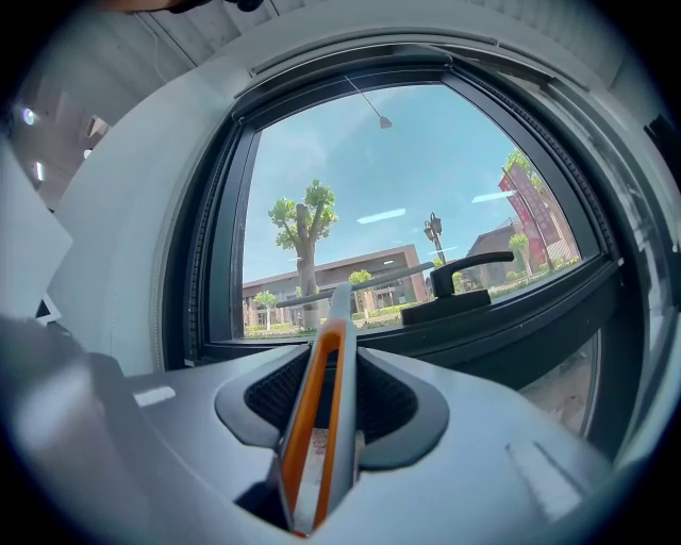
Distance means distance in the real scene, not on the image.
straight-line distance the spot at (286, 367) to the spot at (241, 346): 0.191 meters
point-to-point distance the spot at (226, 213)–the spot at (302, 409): 0.425 meters
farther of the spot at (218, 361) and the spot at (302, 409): the spot at (218, 361)
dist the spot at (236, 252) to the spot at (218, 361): 0.247 meters
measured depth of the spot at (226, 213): 0.338 meters
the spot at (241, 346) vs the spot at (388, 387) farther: the spot at (241, 346)
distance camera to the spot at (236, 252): 0.353 meters
